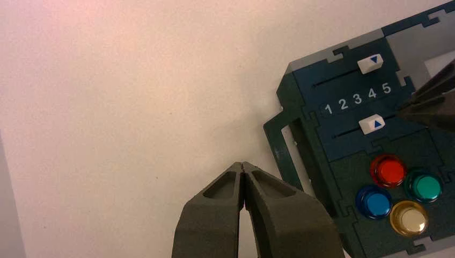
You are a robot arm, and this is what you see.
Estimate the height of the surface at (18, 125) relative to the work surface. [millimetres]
0 millimetres
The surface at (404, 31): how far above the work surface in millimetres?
85 millimetres
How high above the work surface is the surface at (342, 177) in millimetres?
85 millimetres
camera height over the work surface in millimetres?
325 millimetres
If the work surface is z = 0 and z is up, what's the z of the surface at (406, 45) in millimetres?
85 millimetres
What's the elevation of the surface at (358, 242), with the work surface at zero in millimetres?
85 millimetres
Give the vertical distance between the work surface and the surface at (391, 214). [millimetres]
87 millimetres
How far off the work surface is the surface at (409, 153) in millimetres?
85 millimetres
